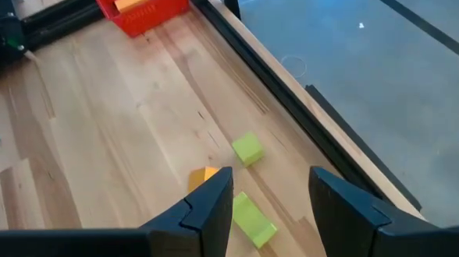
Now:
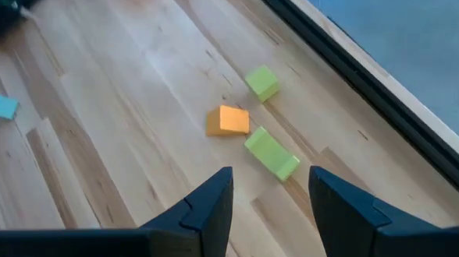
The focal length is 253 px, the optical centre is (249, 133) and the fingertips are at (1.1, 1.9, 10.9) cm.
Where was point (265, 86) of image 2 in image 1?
[250, 151]
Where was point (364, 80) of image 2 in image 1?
[339, 156]
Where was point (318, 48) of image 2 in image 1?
[301, 122]
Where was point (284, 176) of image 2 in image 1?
[260, 243]
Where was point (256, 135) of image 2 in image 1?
[237, 200]
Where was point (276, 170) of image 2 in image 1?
[254, 236]
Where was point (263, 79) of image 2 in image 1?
[249, 144]
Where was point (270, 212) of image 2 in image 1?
out of view
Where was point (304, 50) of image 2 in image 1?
[289, 122]
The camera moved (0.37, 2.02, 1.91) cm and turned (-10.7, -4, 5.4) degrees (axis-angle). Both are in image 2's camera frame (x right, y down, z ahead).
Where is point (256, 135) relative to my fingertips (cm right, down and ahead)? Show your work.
Same point in image 1: (237, 200)
Lens distortion: small
Without the rotation = (237, 200) rotated by (10.7, 4, -5.4) degrees = (259, 151)
Disparity in y = 151 - 135 = 16 px
Pixels from centre = 151 - 133 = 18 px
Depth = (focal length × move down - pixels from centre × move ahead) / disparity = (253 × 2.02 - 18 × 1.91) / 16 = (511.06 - 34.38) / 16 = 476.68 / 16 = 29.8 cm
Right of the camera = (x - centre x) × depth / focal length = (256 - 249) × 29.8 / 253 = 0.8 cm
Down from the camera = (y - centre y) × depth / focal length = (135 - 133) × 29.8 / 253 = 0.2 cm
Offset = (right, down, depth) - fingertips = (0.8, 0.2, 29.8) - (1.1, 1.9, 10.9) = (-0.3, -1.7, 18.9) cm
Between the fingers? no
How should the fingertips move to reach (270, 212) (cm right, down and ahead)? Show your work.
Same point in image 1: out of view, so can't triangulate
Depth by eye ≈ 29.6 cm
Right of the camera = (x - centre x) × depth / focal length = (270 - 249) × 29.6 / 253 = 2.5 cm
Down from the camera = (y - centre y) × depth / focal length = (212 - 133) × 29.6 / 253 = 9.2 cm
Offset = (right, down, depth) - fingertips = (2.5, 9.2, 29.6) - (1.1, 1.9, 10.9) = (1.4, 7.3, 18.7) cm
Between the fingers? no
